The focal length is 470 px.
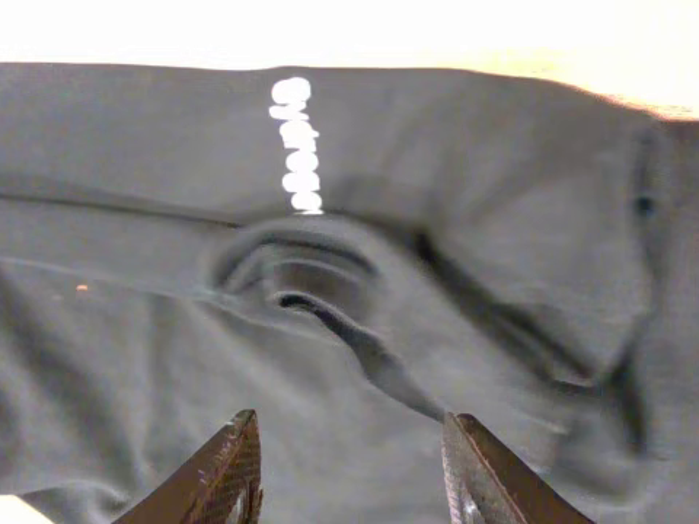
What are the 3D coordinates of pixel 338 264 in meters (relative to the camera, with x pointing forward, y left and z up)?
(0.218, 0.005, -0.001)

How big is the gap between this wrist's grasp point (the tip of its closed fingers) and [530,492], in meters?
0.040

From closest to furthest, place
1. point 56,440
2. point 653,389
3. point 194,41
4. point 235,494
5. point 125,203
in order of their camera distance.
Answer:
point 235,494 → point 653,389 → point 194,41 → point 125,203 → point 56,440

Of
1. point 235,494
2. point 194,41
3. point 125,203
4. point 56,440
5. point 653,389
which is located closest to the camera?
point 235,494

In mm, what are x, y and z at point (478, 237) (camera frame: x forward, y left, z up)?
(200, -55, 10)

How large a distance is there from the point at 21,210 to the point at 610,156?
291mm

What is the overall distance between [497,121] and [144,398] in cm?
23.0

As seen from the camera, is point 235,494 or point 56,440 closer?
point 235,494

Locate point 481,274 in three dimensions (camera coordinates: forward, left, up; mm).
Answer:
(203, -57, -5)

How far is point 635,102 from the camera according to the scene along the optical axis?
7.10 inches

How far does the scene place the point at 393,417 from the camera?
225 millimetres

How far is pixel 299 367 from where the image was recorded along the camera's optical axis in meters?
0.234

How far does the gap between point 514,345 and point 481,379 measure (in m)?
0.021

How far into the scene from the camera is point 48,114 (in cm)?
24.5

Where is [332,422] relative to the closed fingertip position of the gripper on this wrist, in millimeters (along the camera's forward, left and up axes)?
(139, 11, -45)

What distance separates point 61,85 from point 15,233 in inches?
3.36

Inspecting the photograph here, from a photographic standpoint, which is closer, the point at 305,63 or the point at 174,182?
the point at 305,63

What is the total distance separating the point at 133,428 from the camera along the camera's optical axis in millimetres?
270

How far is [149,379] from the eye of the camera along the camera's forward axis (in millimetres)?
260

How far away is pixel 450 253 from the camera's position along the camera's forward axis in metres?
0.204

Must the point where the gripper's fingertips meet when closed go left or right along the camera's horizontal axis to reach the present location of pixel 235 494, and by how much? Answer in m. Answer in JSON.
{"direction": "left", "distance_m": 0.021}

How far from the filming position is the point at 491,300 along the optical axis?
203 millimetres

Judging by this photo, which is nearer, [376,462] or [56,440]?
[376,462]

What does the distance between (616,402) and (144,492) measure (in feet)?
0.840

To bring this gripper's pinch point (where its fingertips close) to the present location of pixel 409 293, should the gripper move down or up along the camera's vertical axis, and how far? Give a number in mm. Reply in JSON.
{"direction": "up", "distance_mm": 21}

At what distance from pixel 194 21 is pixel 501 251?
176mm

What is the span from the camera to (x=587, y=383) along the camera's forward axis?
0.198m
